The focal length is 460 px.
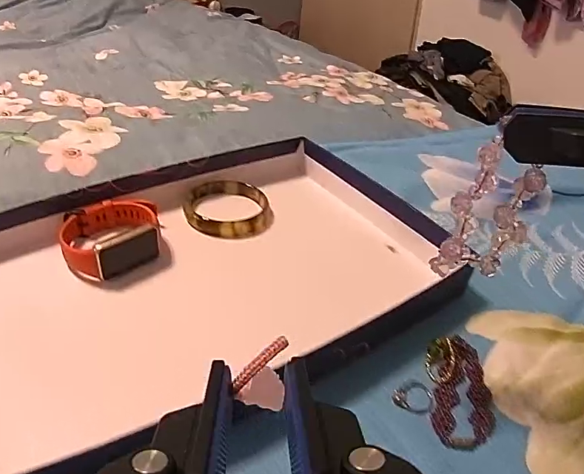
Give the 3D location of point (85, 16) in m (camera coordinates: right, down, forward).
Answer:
(-0.720, -0.803, 1.376)

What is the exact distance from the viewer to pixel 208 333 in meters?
0.237

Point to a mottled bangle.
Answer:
[228,215]

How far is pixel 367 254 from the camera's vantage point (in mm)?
311

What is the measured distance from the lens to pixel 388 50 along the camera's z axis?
6.923 ft

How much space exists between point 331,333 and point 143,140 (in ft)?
1.339

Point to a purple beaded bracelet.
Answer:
[461, 398]

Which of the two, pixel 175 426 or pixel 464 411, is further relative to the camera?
pixel 464 411

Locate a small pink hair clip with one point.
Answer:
(261, 363)

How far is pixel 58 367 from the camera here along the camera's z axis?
0.662 ft

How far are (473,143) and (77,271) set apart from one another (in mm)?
456

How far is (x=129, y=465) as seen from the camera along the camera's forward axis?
0.073m

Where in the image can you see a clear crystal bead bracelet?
[491, 214]

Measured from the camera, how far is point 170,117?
664 millimetres

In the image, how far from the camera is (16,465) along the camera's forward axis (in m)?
0.154

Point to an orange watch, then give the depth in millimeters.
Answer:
(109, 248), 246 millimeters

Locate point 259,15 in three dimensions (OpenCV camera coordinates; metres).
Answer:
(-0.164, -1.256, 2.370)

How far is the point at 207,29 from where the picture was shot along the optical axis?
4.088ft

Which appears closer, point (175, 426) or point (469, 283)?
point (175, 426)

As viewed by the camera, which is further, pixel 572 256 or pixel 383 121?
pixel 383 121

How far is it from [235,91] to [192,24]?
2.040ft

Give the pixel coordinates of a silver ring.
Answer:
(411,396)

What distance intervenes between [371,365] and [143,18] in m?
1.507
